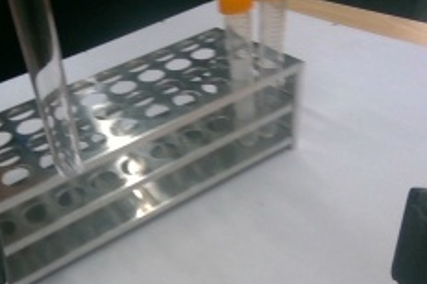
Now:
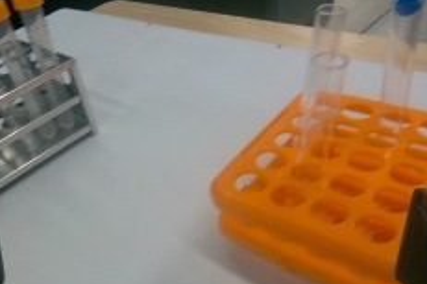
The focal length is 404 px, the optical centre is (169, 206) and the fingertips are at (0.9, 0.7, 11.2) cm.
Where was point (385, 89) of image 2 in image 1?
out of view
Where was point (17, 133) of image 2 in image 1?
[222, 140]
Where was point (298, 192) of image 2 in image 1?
out of view
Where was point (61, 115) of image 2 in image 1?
[267, 124]
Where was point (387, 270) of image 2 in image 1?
out of view
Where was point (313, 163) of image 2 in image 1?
out of view
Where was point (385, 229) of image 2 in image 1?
out of view
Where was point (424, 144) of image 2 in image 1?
out of view
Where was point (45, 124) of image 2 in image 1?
[250, 133]
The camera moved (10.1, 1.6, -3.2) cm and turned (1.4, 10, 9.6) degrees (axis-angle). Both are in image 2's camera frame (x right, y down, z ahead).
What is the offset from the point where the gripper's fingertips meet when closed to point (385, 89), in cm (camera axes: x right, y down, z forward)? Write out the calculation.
Same point in image 1: out of view, so can't triangulate
Estimated depth ≈ 23.1 cm
Right of the camera ≈ 12.5 cm
Down from the camera ≈ -6.8 cm
From the fingertips = (right, down, depth) - fingertips = (12.5, -6.8, 23.1) - (0.9, 0.7, 11.2) = (11.6, -7.5, 11.9) cm
Between the fingers? no
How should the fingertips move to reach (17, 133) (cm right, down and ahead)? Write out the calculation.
Same point in image 1: (222, 140)
Lens distortion: small
Corrected for the turn = (222, 140) rotated by (-1.4, -10, -9.6) degrees = (141, 148)
Disparity in x = 141 - 17 = 124 px
Pixels from centre = 141 - 169 = -28 px
Depth = (focal length × move right - pixels from centre × move ahead) / disparity = (404 × 10.1 - (-28) × (-3.2)) / 124 = (4080.4 - 89.6) / 124 = 3990.8 / 124 = 32.2 cm
Right of the camera = (x - centre x) × depth / focal length = (17 - 169) × 32.2 / 404 = -12.1 cm
Down from the camera = (y - centre y) × depth / focal length = (133 - 206) × 32.2 / 404 = -5.8 cm
From the fingertips = (right, down, depth) - fingertips = (-12.1, -5.8, 32.2) - (0.9, 0.7, 11.2) = (-13.0, -6.5, 21.0) cm
Between the fingers? no
